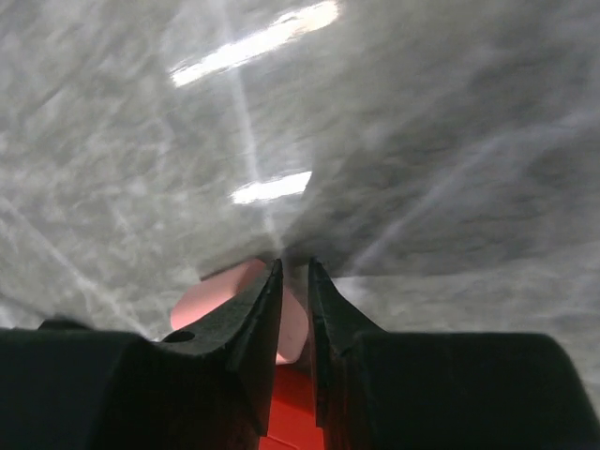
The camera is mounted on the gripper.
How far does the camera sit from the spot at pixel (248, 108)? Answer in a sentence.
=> The spot at pixel (248, 108) sits about 11.7 cm away.
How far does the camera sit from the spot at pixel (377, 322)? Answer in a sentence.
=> The spot at pixel (377, 322) sits about 15.7 cm away.
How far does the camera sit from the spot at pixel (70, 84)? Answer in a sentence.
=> The spot at pixel (70, 84) sits about 13.1 cm away.
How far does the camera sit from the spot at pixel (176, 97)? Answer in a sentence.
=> The spot at pixel (176, 97) sits about 12.2 cm away.
